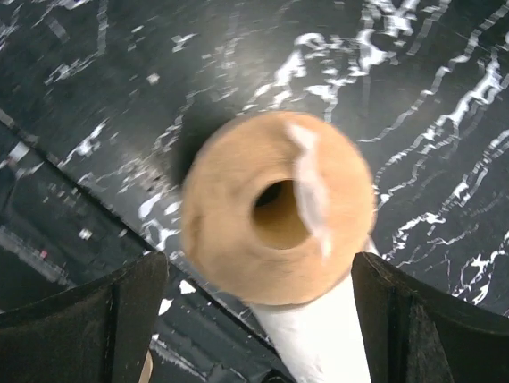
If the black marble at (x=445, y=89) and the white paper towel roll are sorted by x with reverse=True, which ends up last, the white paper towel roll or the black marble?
the white paper towel roll
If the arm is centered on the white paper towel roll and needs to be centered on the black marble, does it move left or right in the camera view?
right
